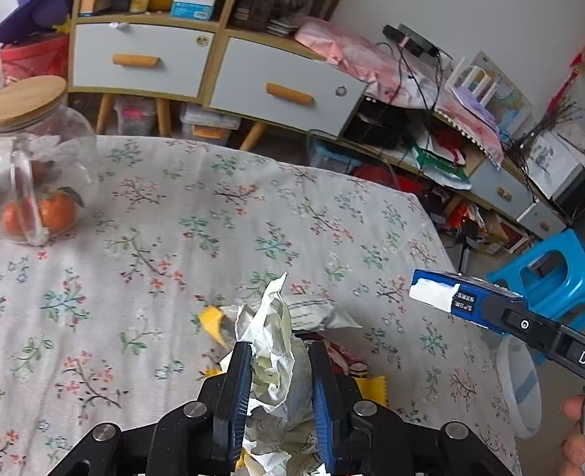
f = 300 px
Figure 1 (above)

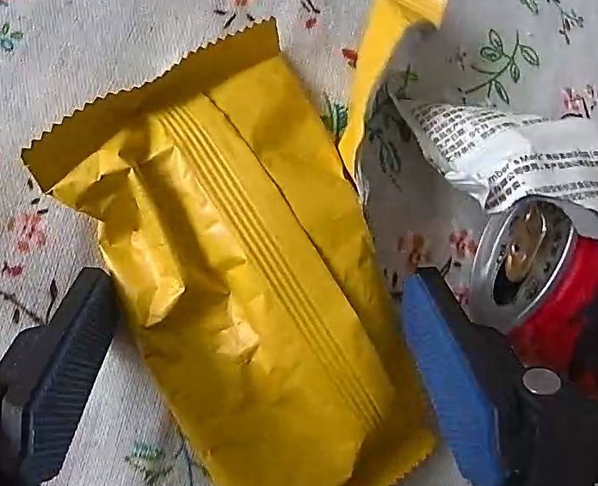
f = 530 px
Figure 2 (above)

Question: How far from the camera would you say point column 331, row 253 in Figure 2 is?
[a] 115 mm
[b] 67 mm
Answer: a

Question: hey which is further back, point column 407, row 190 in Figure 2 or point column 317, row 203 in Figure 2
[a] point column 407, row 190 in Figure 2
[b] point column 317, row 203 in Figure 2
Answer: a

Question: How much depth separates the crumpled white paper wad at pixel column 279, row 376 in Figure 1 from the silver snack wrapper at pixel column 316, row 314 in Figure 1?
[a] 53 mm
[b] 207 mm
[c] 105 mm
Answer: c

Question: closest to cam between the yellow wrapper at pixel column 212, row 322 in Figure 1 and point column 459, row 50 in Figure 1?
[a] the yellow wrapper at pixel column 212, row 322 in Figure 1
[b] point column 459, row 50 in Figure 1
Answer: a

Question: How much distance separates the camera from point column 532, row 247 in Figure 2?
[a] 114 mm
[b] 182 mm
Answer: a

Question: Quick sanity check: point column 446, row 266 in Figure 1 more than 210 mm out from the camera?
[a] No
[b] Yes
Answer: b

